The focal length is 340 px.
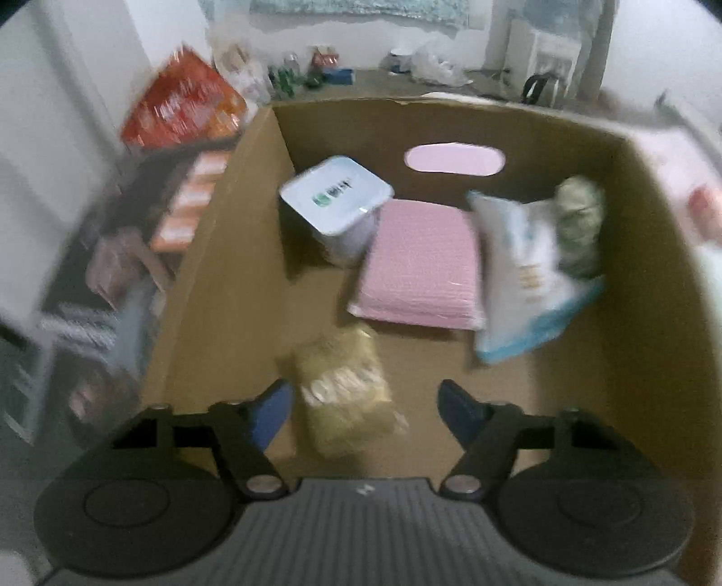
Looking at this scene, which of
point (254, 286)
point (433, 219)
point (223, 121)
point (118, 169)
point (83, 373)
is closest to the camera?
point (254, 286)

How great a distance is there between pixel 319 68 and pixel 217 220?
155.2cm

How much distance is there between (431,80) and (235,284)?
1.497m

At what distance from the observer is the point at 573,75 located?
1100mm

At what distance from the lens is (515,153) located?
222mm

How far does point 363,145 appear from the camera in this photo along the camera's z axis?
0.760 ft

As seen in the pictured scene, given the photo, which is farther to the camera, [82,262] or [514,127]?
[82,262]

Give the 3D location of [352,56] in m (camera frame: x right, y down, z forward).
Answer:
(-0.055, -1.195, 1.277)

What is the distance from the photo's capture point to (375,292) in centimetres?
22.6

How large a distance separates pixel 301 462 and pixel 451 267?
0.558 ft

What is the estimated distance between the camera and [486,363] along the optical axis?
0.765 ft

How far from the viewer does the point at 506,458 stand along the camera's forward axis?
0.069m

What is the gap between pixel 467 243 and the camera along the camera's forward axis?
0.769ft

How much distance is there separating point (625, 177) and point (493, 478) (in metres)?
0.247

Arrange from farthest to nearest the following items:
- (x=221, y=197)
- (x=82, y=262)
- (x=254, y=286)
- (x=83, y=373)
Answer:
(x=82, y=262), (x=83, y=373), (x=254, y=286), (x=221, y=197)

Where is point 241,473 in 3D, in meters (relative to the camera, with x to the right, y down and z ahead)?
(-0.027, 0.036, 0.063)

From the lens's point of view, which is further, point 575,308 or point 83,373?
point 83,373

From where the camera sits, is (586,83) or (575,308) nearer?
(575,308)

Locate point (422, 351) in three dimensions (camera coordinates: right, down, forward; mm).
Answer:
(43, 33, 244)

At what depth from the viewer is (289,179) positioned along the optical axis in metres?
0.243

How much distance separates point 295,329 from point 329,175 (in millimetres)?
116

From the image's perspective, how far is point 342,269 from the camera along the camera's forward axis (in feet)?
0.873

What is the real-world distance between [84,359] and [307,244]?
312mm
